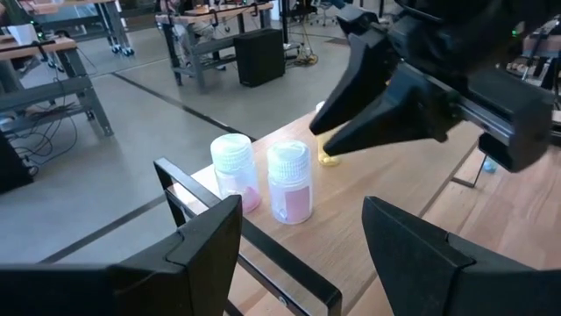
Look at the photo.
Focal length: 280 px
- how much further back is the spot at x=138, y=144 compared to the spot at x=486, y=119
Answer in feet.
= 7.5
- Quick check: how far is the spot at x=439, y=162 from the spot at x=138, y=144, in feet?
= 8.4
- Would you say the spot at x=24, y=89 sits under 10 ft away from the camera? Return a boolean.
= true
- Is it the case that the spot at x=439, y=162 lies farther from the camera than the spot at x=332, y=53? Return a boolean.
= false
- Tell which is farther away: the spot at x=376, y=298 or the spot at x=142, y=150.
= spot at x=142, y=150
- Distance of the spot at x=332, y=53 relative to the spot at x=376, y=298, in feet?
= 14.6
